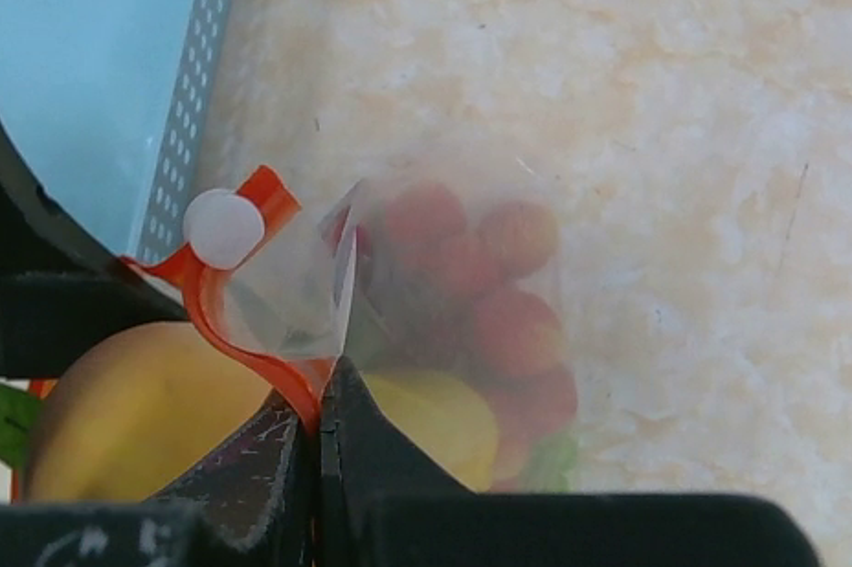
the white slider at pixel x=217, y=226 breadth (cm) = 1.6
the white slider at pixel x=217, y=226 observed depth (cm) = 15.3
